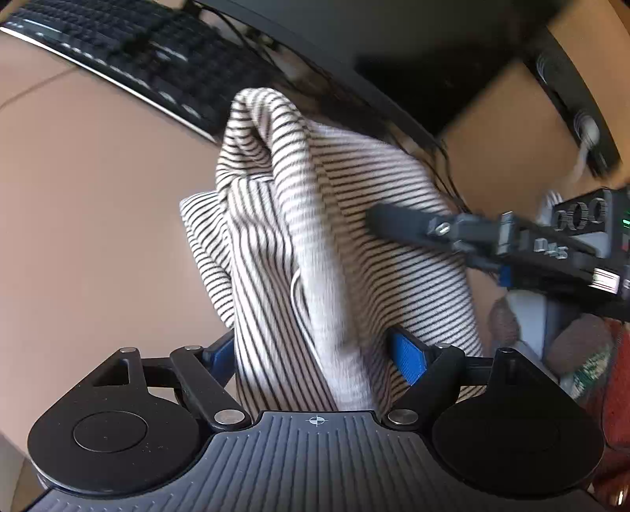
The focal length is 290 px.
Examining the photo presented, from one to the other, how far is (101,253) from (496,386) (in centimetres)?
19.8

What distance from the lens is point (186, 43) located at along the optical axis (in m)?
0.218

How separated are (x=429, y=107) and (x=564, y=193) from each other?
1.432ft

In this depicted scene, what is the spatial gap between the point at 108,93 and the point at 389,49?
275 millimetres

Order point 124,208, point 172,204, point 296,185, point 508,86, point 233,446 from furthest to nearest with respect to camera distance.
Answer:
point 508,86 > point 172,204 > point 124,208 > point 296,185 > point 233,446

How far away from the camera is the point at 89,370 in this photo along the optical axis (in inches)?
4.16

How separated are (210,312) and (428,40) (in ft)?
0.976

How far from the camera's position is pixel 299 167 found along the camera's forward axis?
0.361 ft

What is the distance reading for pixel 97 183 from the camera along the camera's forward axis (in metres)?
0.155

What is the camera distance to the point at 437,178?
48.3 centimetres

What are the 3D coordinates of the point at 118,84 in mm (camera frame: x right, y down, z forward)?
(-188, -161, 188)

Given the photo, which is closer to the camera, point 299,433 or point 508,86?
point 299,433

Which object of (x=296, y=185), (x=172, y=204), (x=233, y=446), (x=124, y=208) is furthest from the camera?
(x=172, y=204)

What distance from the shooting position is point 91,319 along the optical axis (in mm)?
119

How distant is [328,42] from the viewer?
230 mm

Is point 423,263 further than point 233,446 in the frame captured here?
Yes

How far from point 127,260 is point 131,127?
129 millimetres

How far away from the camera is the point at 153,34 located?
0.201 m

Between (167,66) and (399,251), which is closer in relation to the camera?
(399,251)

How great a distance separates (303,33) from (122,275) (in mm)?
266

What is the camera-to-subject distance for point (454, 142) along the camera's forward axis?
44.8 centimetres

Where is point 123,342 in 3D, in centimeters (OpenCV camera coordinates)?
(-10.4, 4.5, 12.5)

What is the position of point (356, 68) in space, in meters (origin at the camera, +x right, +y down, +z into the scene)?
(0.037, -0.186, 0.244)
